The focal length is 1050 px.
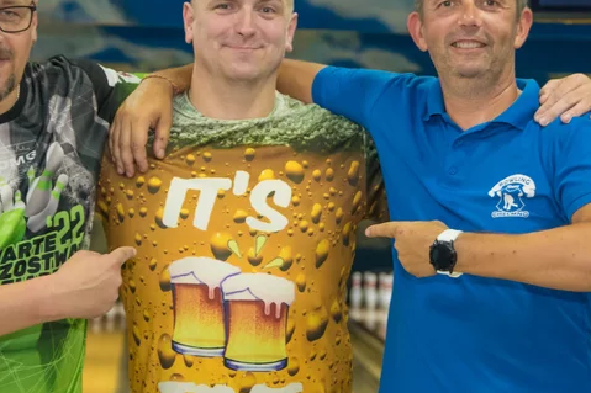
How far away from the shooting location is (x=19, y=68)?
1.78 m

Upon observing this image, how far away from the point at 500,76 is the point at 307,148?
397mm

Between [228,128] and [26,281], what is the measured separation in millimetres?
546

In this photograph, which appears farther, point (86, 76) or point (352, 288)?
point (352, 288)

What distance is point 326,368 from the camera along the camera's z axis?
202 centimetres

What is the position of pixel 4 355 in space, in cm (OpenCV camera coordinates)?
(-50, 27, 178)

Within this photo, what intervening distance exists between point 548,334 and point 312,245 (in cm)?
47

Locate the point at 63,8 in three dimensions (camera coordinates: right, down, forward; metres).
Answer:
(-1.27, -1.03, 5.72)

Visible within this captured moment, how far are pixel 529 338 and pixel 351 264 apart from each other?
456 millimetres

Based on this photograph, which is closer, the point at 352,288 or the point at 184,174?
the point at 184,174

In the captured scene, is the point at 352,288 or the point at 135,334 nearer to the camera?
the point at 135,334

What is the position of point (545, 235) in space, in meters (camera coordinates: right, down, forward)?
(0.40, 0.06, 1.69)

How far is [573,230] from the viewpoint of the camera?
1.68 meters

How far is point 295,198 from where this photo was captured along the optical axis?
2.03 metres

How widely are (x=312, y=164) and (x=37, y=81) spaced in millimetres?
547

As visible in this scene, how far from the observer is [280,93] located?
7.37ft

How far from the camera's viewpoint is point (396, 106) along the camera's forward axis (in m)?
2.06

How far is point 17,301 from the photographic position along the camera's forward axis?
5.39ft

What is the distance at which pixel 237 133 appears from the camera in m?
2.04

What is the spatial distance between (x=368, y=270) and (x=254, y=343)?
11.6 meters

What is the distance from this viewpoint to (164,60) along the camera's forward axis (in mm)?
6555
